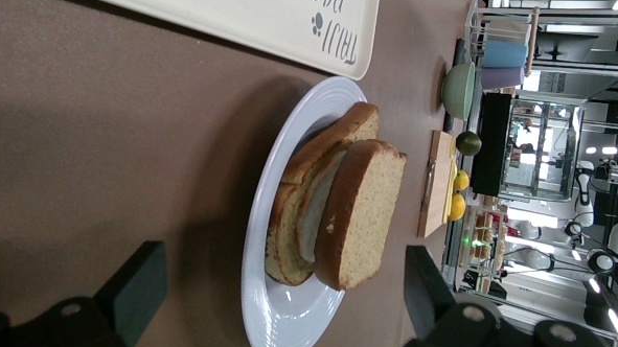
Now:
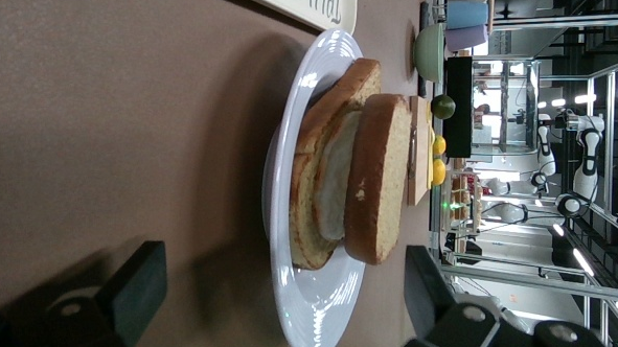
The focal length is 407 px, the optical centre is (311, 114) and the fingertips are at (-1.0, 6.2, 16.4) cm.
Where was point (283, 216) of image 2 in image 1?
[260, 238]
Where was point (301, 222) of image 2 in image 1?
[281, 242]
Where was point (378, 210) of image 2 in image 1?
[343, 244]
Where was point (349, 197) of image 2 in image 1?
[321, 228]
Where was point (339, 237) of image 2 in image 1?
[317, 260]
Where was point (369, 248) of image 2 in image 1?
[333, 275]
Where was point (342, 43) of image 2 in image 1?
[343, 89]
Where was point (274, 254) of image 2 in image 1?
[245, 268]
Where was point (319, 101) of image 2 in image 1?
[315, 138]
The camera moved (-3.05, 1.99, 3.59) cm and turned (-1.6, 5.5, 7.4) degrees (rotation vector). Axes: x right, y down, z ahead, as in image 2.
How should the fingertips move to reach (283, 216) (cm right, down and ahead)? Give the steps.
In image 1: (260, 238)
Lens distortion: small
Corrected for the turn = (260, 238) rotated by (1.6, -5.5, -7.4) degrees = (236, 236)
Disparity in x = 236 − 283 = -47 px
Pixels from centre = 236 − 311 = -75 px
Depth = (focal length × move right − pixels from centre × move ahead) / disparity = (407 × (-3.05) − (-75) × 3.59) / (-47) = (-1241.35 − (-269.25)) / (-47) = -972.1 / (-47) = 20.7 cm
Right of the camera = (x − centre x) × depth / focal length = (283 − 311) × 20.7 / 407 = -1.4 cm
Down from the camera = (y − centre y) × depth / focal length = (216 − 114) × 20.7 / 407 = 5.2 cm
Offset = (right, down, depth) − fingertips = (-1.4, 5.2, 20.7) − (-1.0, 6.2, 16.4) = (-0.4, -1.0, 4.3) cm
Between the fingers? no
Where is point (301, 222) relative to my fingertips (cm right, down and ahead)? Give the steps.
In image 1: (281, 242)
Lens distortion: small
Corrected for the turn = (281, 242) rotated by (1.6, -5.5, -7.4) degrees = (258, 236)
Disparity in x = 258 − 301 = -43 px
Pixels from centre = 258 − 311 = -53 px
Depth = (focal length × move right − pixels from centre × move ahead) / disparity = (407 × (-3.05) − (-53) × 3.59) / (-43) = (-1241.35 − (-190.27)) / (-43) = -1051.08 / (-43) = 24.4 cm
Right of the camera = (x − centre x) × depth / focal length = (301 − 311) × 24.4 / 407 = -0.6 cm
Down from the camera = (y − centre y) × depth / focal length = (222 − 114) × 24.4 / 407 = 6.5 cm
Offset = (right, down, depth) − fingertips = (-0.6, 6.5, 24.4) − (-1.0, 6.2, 16.4) = (0.4, 0.3, 8.0) cm
Between the fingers? no
